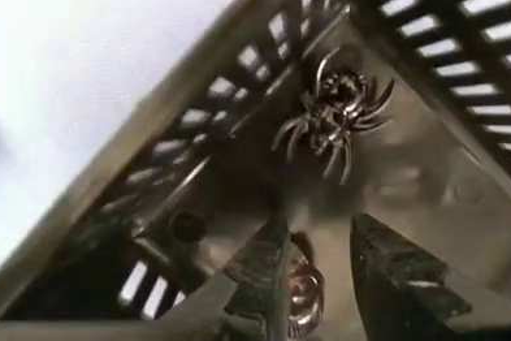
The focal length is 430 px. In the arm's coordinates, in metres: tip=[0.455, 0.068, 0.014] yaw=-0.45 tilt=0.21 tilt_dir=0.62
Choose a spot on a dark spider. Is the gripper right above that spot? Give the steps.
Dark spider: pixel (332, 111)
Spot straight below the gripper: (309, 231)
Gap right in the picture ~ 0.004 m
Gap up in the picture ~ 0.032 m
Picture right, in the arm's axes = (cos(yaw), sin(yaw)) = (cos(-0.45), sin(-0.45)) = (0.900, -0.435)
Picture up, in the arm's axes = (-sin(yaw), cos(yaw)) = (0.435, 0.900)
Move = gap right * picture right + gap up * picture up = 0.004 * (0.900, -0.435) + 0.032 * (0.435, 0.900) = (0.018, 0.027) m
Goal = tip + move = (0.455, 0.068) + (0.018, 0.027) = (0.473, 0.095) m
Distance to move = sqrt(0.018**2 + 0.027**2) = 0.032 m
Lined up (within 0.02 m)? 0.032 >= 0.02, so no
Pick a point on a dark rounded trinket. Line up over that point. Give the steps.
Dark rounded trinket: pixel (306, 306)
Spot straight below the gripper: (309, 231)
Gap right in the picture ~ 0.000 m
Gap up in the picture ~ -0.022 m
Picture right, in the arm's axes = (cos(yaw), sin(yaw)) = (cos(-0.45), sin(-0.45)) = (0.900, -0.435)
Picture up, in the arm's axes = (-sin(yaw), cos(yaw)) = (0.435, 0.900)
Move = gap right * picture right + gap up * picture up = 0.000 * (0.900, -0.435) + (-0.022) * (0.435, 0.900) = (-0.010, -0.020) m
Goal = tip + move = (0.455, 0.068) + (-0.010, -0.020) = (0.445, 0.048) m
Distance to move = sqrt((-0.010)**2 + (-0.020)**2) = 0.022 m
Lined up before the move (within 0.02 m)? 0.022 >= 0.02, so no
